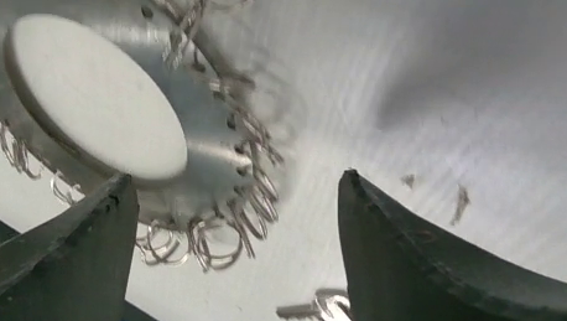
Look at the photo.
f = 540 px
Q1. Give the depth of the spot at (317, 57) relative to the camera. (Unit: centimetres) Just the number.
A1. 14.4

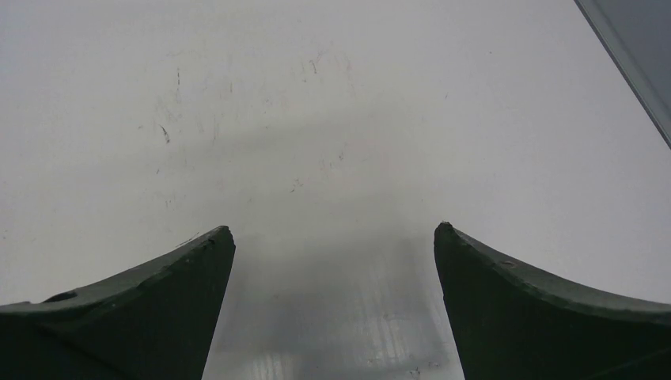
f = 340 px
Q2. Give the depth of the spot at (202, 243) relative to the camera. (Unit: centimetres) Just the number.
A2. 11.8

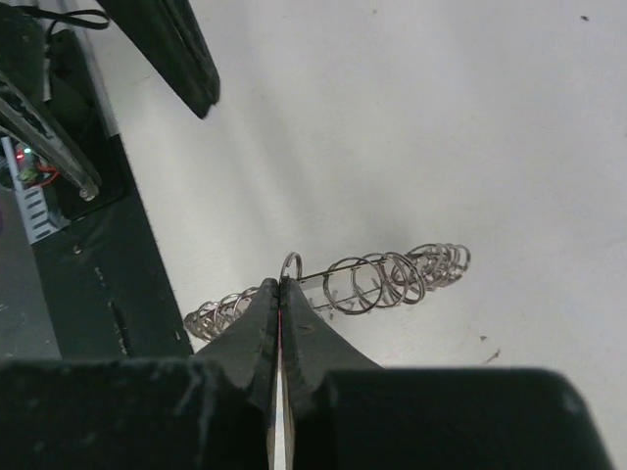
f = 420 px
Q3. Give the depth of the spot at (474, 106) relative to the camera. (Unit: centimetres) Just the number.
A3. 36.9

